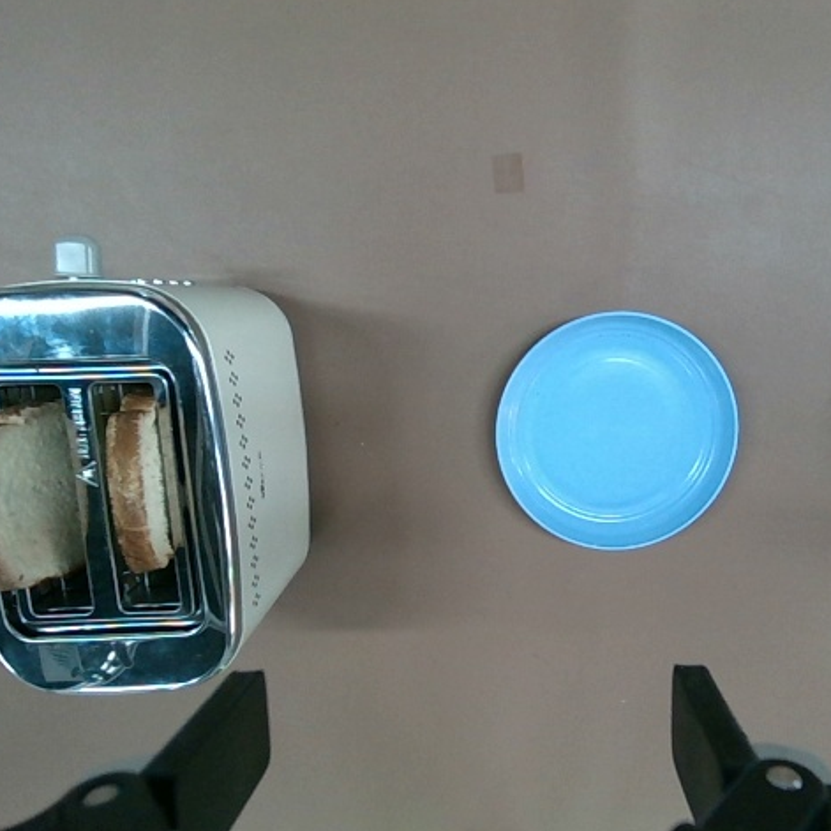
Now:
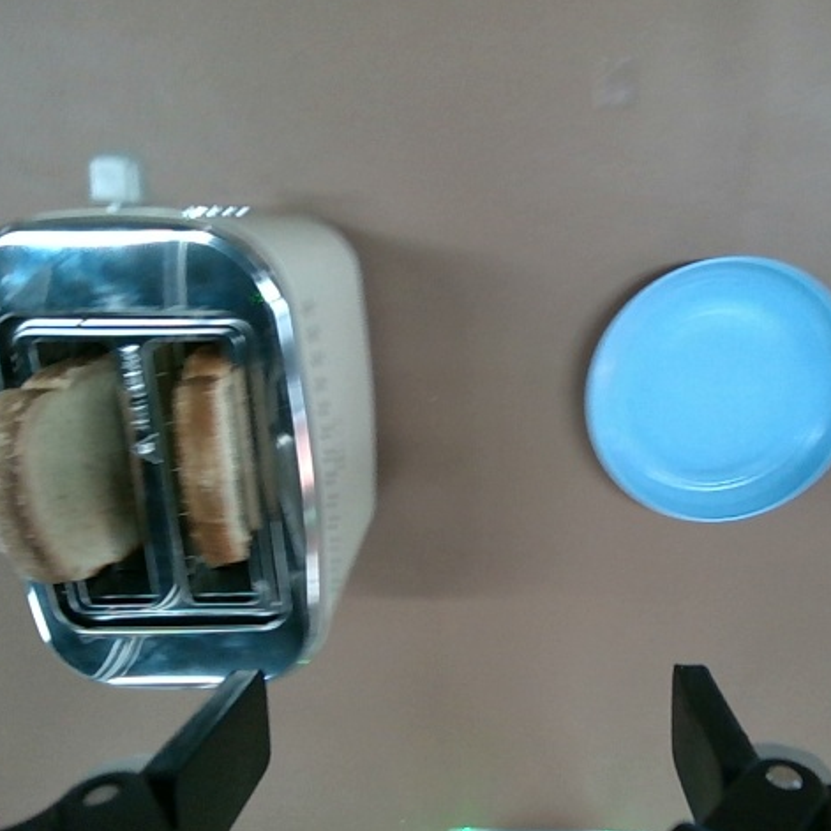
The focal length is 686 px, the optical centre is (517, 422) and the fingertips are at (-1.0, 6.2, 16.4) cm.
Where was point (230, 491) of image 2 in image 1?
[153, 507]
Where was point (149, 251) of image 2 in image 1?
[92, 310]
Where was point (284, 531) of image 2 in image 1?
[207, 549]
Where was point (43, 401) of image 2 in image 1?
out of view
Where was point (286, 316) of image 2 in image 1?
[205, 361]
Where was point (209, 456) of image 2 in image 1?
[132, 472]
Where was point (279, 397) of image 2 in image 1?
[200, 430]
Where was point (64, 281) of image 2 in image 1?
[24, 336]
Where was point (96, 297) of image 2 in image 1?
[49, 348]
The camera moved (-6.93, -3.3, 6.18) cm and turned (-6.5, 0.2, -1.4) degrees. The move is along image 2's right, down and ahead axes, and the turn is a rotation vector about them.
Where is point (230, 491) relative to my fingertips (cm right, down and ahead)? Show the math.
Same point in image 1: (153, 507)
Lens distortion: small
Without the rotation = (153, 507) rotated by (6.5, -0.2, 1.4) degrees = (151, 420)
Parallax in x = 151 - 230 = -79 px
Pixels from centre = 151 - 517 = -366 px
Depth = (focal length * move right - pixels from centre * move ahead) / parallax = (686 * (-6.93) - (-366) * 6.18) / (-79) = (-4753.98 - (-2261.88)) / (-79) = -2492.1 / (-79) = 31.5 cm
Right of the camera = (x - centre x) * depth / focal length = (230 - 517) * 31.5 / 686 = -13.2 cm
Down from the camera = (y - centre y) * depth / focal length = (491 - 422) * 31.5 / 686 = 3.2 cm
From the fingertips = (right, down, depth) - fingertips = (-13.2, 3.2, 31.5) - (-1.0, 6.2, 16.4) = (-12.2, -3.0, 15.1) cm
Would the fingertips close on that exact spot? no
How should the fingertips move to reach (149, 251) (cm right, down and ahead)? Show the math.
Same point in image 1: (92, 310)
Lens distortion: small
Without the rotation = (92, 310) rotated by (6.5, -0.2, 1.4) degrees = (81, 217)
Parallax in x = 81 - 149 = -68 px
Pixels from centre = 81 - 517 = -436 px
Depth = (focal length * move right - pixels from centre * move ahead) / parallax = (686 * (-6.93) - (-436) * 6.18) / (-68) = (-4753.98 - (-2694.48)) / (-68) = -2059.5 / (-68) = 30.3 cm
Right of the camera ≈ -16.4 cm
Down from the camera ≈ -7.6 cm
From the fingertips = (right, down, depth) - fingertips = (-16.4, -7.6, 30.3) - (-1.0, 6.2, 16.4) = (-15.4, -13.8, 13.9) cm
Would the fingertips close on that exact spot? no
